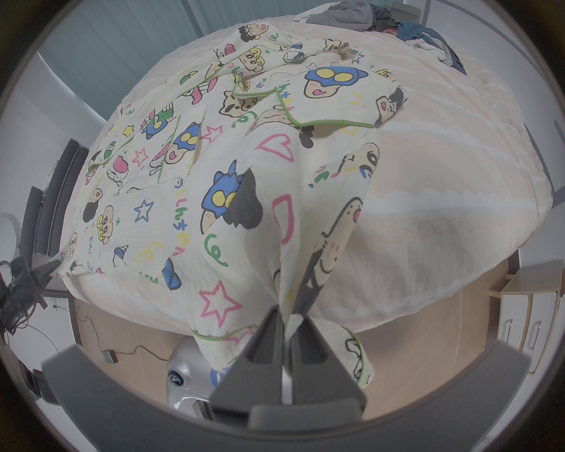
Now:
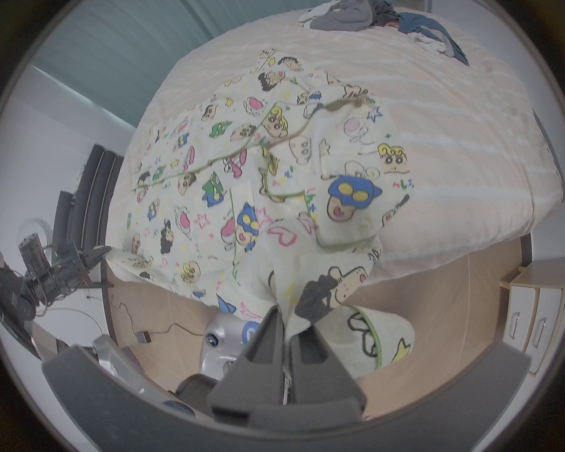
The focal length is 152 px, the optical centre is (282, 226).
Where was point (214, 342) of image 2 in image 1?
[179, 381]
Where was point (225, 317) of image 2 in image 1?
[188, 351]
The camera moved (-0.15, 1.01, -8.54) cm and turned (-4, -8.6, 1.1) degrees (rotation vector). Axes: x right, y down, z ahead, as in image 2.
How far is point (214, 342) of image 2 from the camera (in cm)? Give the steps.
Match in image 1: (179, 381)
Lens distortion: too large to triangulate
Depth ≈ 35.1 cm
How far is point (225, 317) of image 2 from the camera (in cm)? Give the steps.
Match in image 1: (188, 351)
Lens distortion: too large to triangulate
Depth ≈ 38.1 cm
